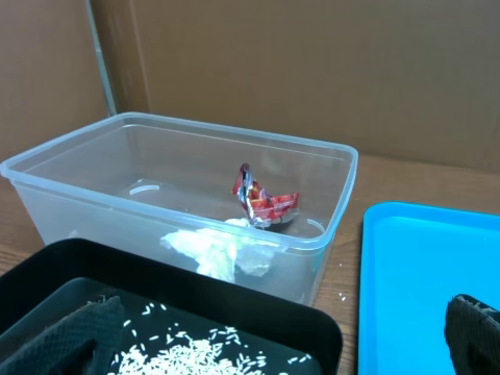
Looking down from my wrist, is the red wrapper located at (270, 209) off to my left?
Answer:
yep
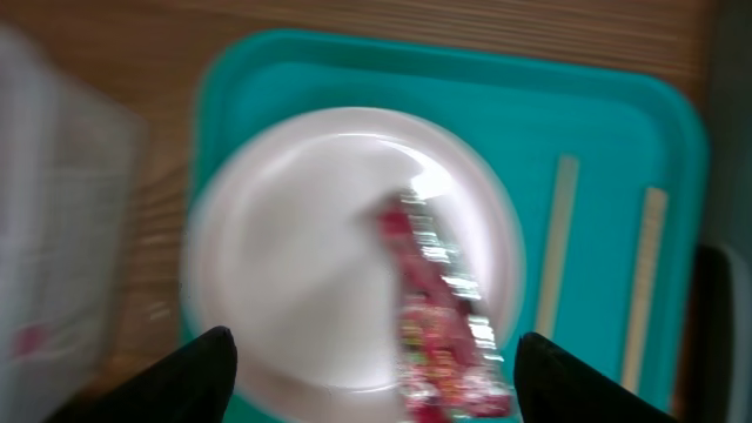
Looking down from my wrist, is the red snack wrapper located at (455, 388) off to my left?
Answer:
nope
